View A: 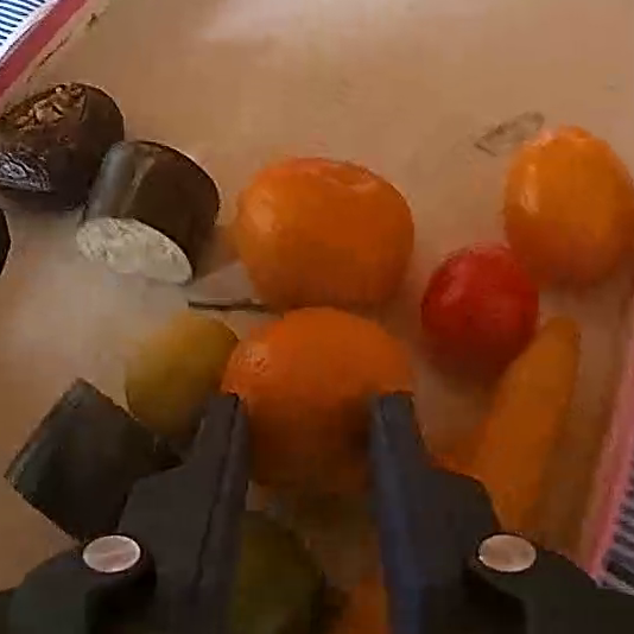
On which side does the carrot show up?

Right

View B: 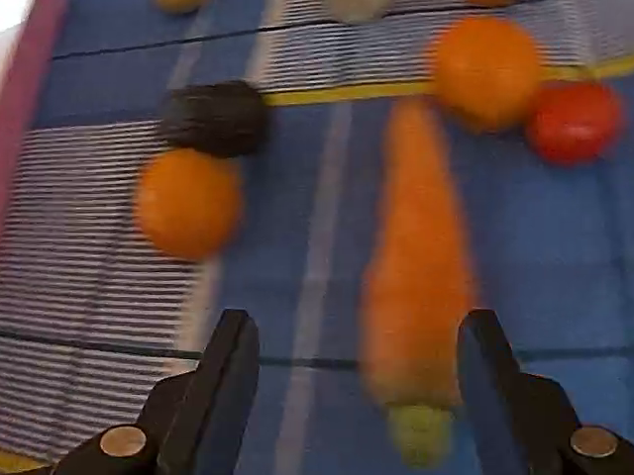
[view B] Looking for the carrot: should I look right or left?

Right

